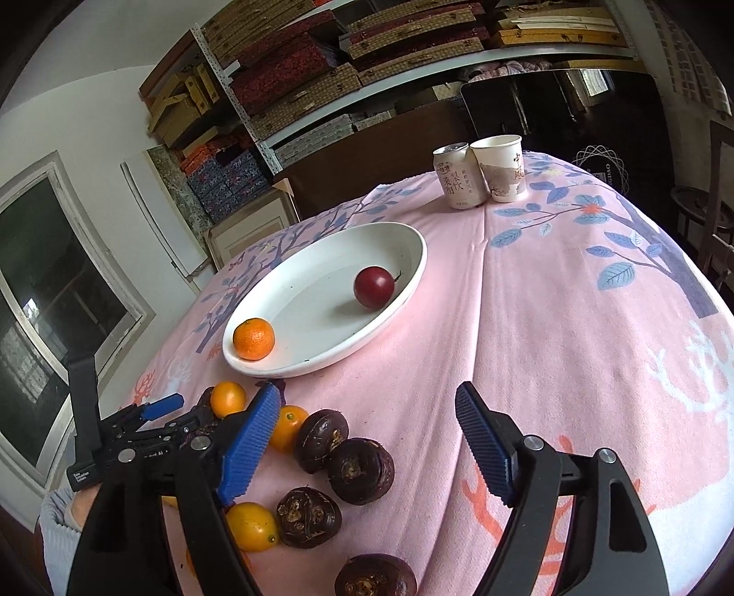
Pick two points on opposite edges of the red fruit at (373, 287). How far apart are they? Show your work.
True span ≈ 4.0 cm
Opposite edges: (359, 302), (389, 272)
Apparent span = √((389 − 359)² + (302 − 272)²) = 42 px
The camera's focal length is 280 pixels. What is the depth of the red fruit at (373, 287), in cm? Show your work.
Depth = focal length × true span ÷ apparent span = 280 × 4.0 ÷ 42 = 26.7 cm
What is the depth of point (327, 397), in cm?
22.2
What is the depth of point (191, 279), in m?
1.380
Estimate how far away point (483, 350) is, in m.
0.187
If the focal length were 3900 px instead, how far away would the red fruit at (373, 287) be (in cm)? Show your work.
Depth = focal length × true span ÷ apparent span = 3900 × 4.0 ÷ 42 = 371.4 cm
